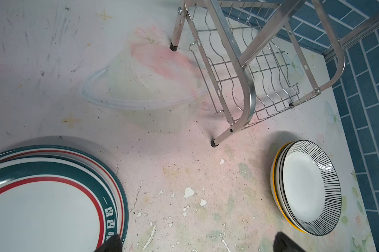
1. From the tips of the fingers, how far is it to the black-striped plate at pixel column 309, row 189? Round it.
42 cm
